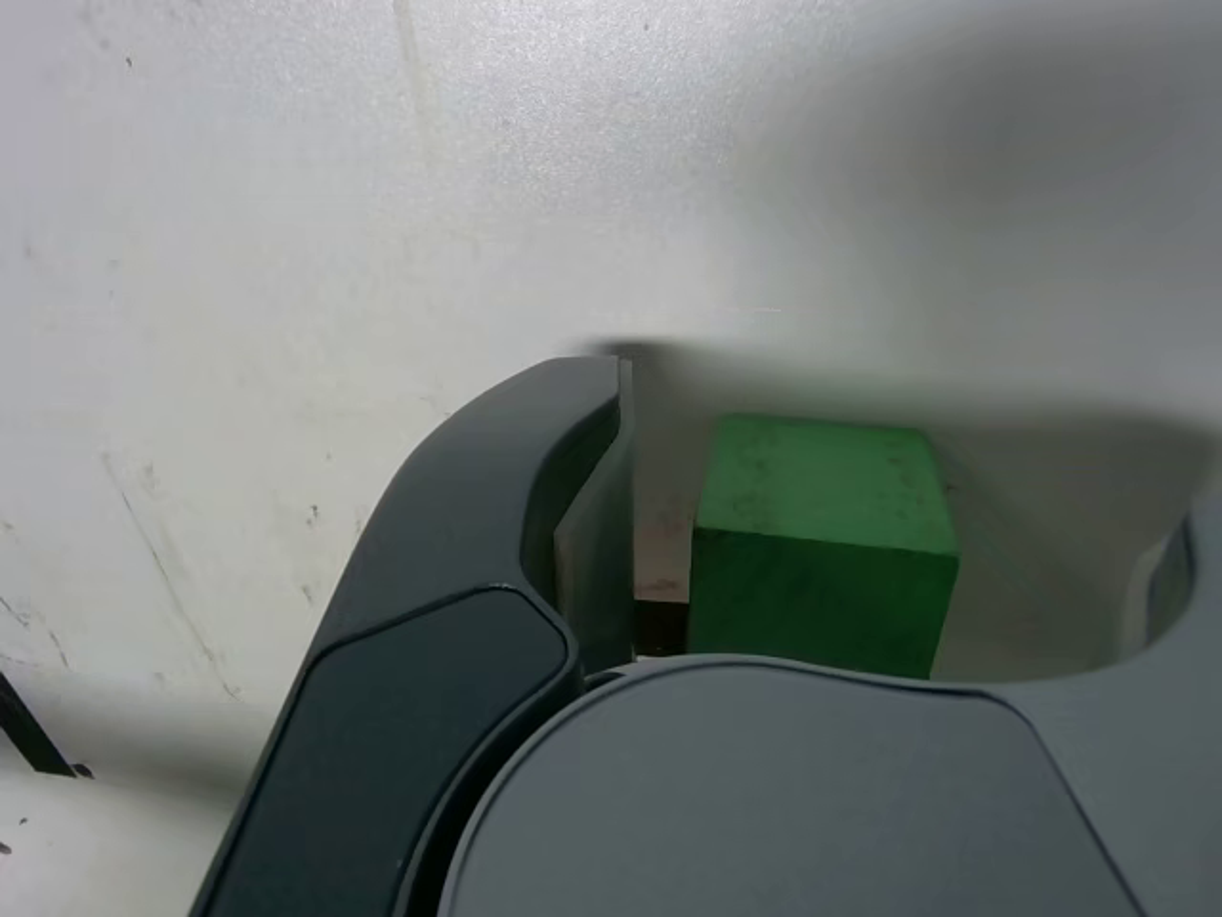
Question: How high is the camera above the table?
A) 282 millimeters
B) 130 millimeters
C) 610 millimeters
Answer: B

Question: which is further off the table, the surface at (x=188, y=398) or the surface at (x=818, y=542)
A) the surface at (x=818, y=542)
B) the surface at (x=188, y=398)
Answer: A

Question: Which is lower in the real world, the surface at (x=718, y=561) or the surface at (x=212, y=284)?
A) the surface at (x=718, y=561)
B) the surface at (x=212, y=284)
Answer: B

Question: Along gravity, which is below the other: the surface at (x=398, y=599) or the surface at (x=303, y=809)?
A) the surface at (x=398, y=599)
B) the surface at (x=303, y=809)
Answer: A

